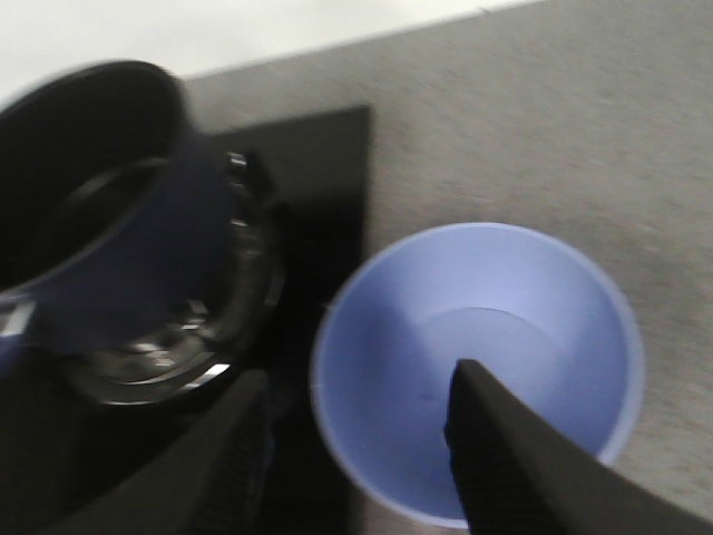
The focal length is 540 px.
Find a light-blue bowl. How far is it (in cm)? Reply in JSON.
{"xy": [496, 294], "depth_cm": 32.0}
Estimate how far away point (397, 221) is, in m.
0.401
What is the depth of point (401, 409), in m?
0.312
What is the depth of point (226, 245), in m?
0.342
